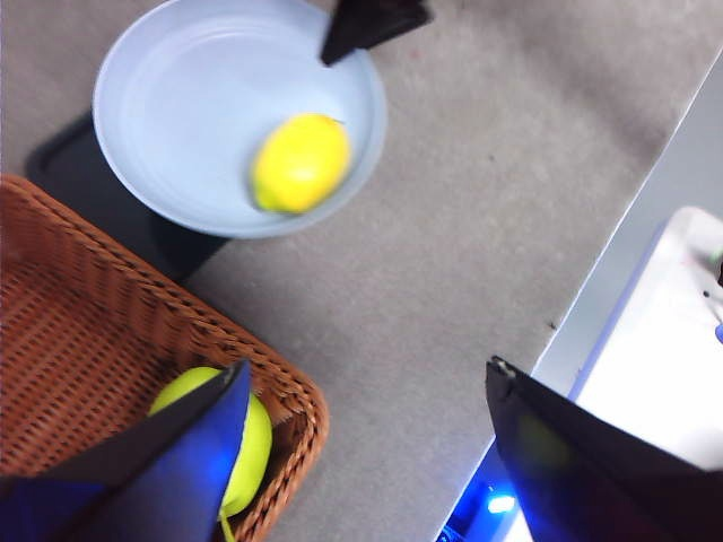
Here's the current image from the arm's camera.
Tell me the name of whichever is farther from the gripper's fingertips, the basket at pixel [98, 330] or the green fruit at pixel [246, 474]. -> basket
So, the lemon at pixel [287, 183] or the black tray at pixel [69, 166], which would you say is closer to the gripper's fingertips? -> lemon
